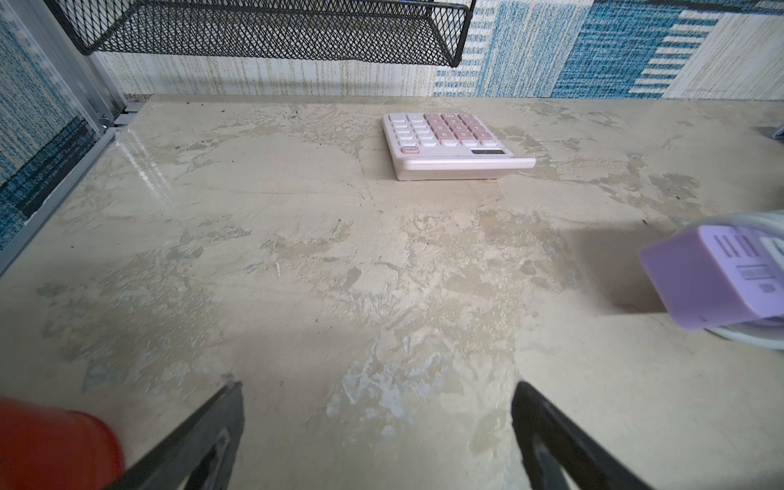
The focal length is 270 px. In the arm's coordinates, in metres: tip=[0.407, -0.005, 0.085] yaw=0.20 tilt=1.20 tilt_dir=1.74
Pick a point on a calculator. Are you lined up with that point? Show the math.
Calculator: pixel (442, 147)
Where the gripper would land if lowered vertically: (372, 429)
Offset right in the image ≈ 0.064 m
Offset up in the image ≈ 0.213 m
Image right, in the arm's axes = (cos(yaw), sin(yaw)) = (cos(0.20), sin(0.20)) = (0.980, 0.199)
Image up, in the arm's axes = (-sin(yaw), cos(yaw)) = (-0.199, 0.980)
Move = offset right × image right + offset up × image up = 0.064 × (0.980, 0.199) + 0.213 × (-0.199, 0.980) = (0.020, 0.221) m
Goal = tip + move = (0.407, -0.005) + (0.020, 0.221) = (0.427, 0.216) m
Length of the move = √(0.020² + 0.221²) = 0.222 m
Lined up (within 0.02 m)? 0.222 ≥ 0.02, so no
